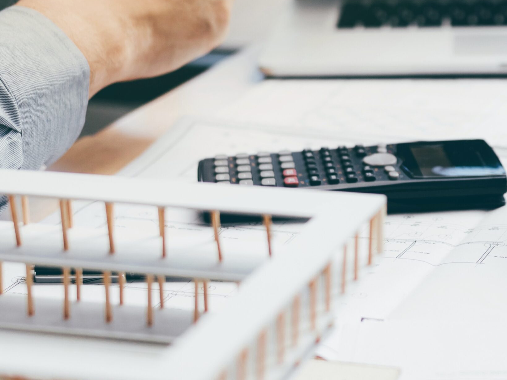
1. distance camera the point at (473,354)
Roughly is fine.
About 457 millimetres.
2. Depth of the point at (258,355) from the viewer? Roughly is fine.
About 387 millimetres.
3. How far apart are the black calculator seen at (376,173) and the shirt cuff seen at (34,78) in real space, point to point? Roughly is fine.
About 178 millimetres.
